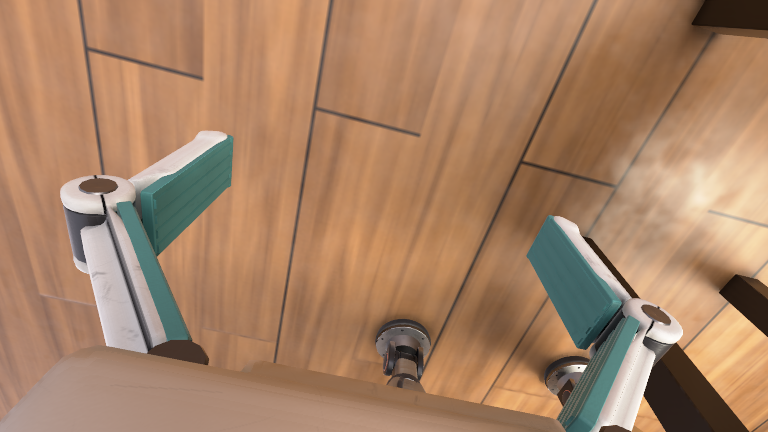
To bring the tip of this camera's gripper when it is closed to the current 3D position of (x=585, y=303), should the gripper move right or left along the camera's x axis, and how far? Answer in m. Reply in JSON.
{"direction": "right", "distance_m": 0.070}

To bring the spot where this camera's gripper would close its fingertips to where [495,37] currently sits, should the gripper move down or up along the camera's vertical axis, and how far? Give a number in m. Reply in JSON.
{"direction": "up", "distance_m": 0.196}

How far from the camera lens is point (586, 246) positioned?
0.497 ft

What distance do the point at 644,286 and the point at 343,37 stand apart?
22.97 inches

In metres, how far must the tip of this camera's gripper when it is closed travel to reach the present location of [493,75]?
0.341

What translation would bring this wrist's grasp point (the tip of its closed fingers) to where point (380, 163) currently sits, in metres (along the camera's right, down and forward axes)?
(-0.008, -0.064, 0.333)

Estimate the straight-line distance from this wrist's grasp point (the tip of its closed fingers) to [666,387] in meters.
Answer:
0.345

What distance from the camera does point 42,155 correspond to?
20.43 inches

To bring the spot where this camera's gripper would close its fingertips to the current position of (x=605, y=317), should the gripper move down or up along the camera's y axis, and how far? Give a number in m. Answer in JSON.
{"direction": "down", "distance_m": 0.042}

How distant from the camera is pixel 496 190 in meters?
0.519

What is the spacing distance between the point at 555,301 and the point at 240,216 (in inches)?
19.51

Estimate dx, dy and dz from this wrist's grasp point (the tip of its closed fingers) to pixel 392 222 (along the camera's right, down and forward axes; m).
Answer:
(0.010, 0.018, 0.378)

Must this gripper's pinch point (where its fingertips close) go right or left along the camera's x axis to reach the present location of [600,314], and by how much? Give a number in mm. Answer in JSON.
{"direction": "right", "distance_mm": 71}

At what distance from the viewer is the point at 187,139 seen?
1.637 ft

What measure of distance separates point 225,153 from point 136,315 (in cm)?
8.9

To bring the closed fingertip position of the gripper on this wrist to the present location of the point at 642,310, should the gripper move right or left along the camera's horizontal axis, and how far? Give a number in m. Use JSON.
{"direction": "right", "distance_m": 0.080}

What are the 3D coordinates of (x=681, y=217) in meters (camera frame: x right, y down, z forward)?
(0.423, 0.002, 0.528)

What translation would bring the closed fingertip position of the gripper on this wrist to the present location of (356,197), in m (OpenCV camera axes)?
(-0.042, -0.019, 0.360)

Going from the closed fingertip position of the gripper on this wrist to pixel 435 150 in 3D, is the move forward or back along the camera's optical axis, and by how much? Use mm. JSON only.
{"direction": "forward", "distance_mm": 321}

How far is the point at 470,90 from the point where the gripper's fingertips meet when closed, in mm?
333
